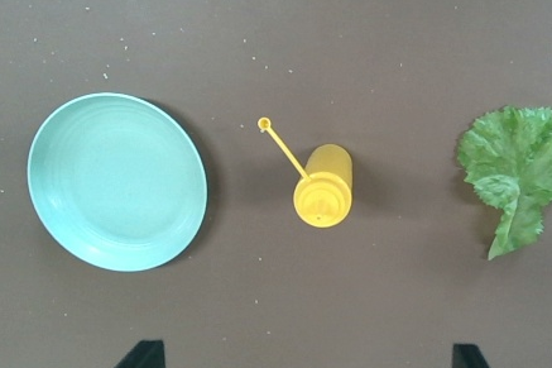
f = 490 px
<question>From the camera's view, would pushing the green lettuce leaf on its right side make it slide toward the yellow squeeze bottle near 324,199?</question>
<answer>yes</answer>
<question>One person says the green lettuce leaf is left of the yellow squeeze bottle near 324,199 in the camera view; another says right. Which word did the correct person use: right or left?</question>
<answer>right</answer>
